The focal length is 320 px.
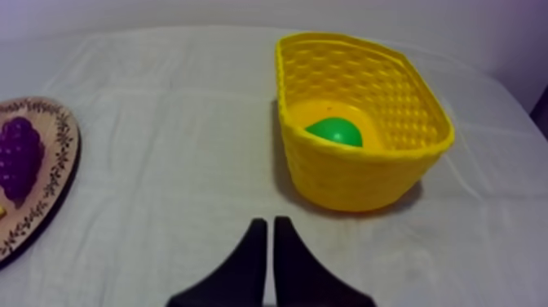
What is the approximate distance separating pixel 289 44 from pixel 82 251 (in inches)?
12.77

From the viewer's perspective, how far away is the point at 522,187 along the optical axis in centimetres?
40.0

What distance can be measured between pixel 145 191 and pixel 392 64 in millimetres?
347

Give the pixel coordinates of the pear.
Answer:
[334,132]

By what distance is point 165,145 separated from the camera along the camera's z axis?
0.36m

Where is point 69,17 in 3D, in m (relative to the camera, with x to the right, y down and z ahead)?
(-0.459, -0.296, 0.521)

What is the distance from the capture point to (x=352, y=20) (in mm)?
604

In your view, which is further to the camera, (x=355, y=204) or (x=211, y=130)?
(x=211, y=130)

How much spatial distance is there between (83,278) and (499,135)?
65.1cm

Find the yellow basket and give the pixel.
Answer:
(367, 181)

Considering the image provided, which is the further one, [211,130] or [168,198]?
[211,130]

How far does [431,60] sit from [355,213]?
1.592ft

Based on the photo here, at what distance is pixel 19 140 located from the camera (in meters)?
0.26

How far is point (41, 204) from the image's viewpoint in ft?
0.85

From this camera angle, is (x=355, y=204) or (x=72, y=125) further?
(x=72, y=125)

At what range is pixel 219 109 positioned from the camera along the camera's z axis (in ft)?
1.37

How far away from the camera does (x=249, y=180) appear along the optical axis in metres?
0.34

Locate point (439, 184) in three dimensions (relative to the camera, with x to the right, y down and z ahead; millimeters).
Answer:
(203, 38, 378)

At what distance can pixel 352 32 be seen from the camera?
62.0cm
